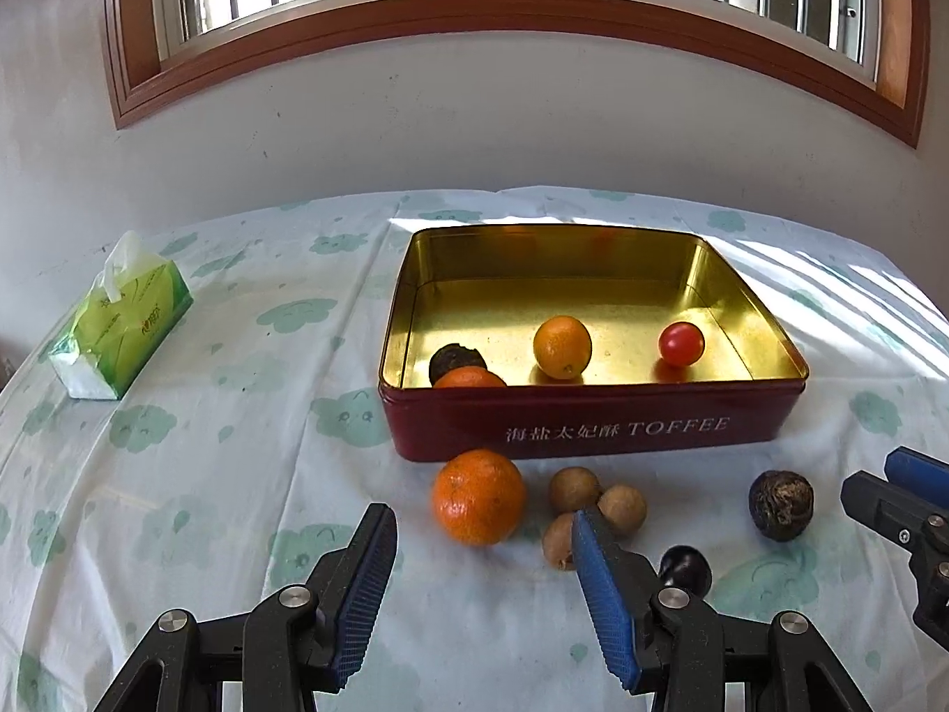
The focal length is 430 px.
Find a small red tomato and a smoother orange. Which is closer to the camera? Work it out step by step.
Small red tomato: pixel (682, 340), depth ≈ 25.1 cm
Smoother orange: pixel (477, 498), depth ≈ 16.9 cm
Compare the depths: 16.9 < 25.1
Answer: smoother orange
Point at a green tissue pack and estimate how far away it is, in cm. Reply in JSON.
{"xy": [129, 308], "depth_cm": 26.7}
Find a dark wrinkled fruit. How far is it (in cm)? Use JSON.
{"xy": [779, 501], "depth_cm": 17.0}
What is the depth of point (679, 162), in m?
0.549
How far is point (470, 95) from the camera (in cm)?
50.4
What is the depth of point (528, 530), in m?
0.192
